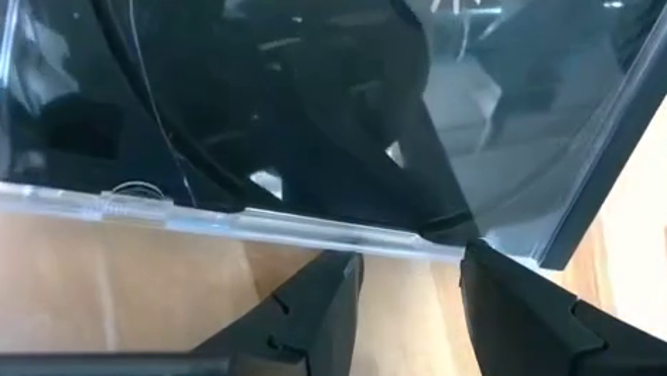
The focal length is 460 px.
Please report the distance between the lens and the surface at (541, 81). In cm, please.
Close to 10.1 cm.
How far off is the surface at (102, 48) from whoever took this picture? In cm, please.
Roughly 8.9 cm from the viewpoint.
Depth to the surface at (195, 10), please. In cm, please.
8.9 cm or so.
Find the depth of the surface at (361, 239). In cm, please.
Around 11.1 cm.
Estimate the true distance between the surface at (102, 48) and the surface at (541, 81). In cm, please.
9.2 cm
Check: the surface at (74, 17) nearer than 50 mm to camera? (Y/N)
N
